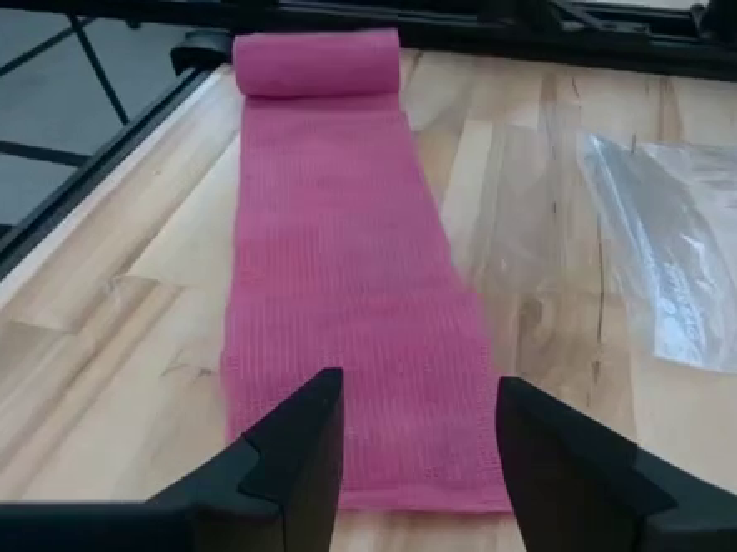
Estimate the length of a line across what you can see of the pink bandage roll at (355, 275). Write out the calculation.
Actual span ≈ 9.7 cm
Endpoints: (231, 289), (451, 265)
Span in the image = √((451 − 231)² + (289 − 265)²) = 221 px
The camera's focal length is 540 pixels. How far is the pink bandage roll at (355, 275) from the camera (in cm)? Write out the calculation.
Depth = focal length × actual span ÷ span in the image = 540 × 9.7 ÷ 221 = 23.7 cm
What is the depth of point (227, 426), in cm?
18.9
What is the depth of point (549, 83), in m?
0.362
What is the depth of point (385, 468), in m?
0.177
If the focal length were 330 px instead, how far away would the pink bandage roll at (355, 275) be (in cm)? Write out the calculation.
Depth = focal length × actual span ÷ span in the image = 330 × 9.7 ÷ 221 = 14.5 cm
